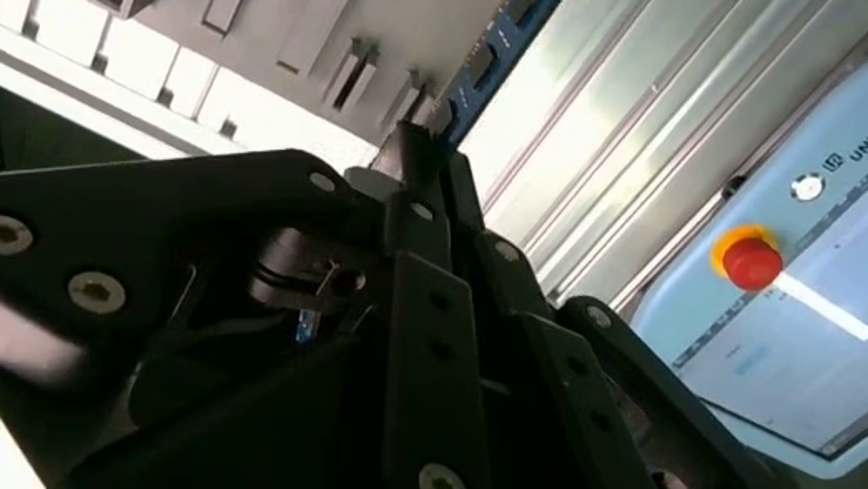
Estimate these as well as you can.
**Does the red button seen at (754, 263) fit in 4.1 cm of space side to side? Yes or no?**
yes

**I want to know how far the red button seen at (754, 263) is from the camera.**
About 36.0 cm.

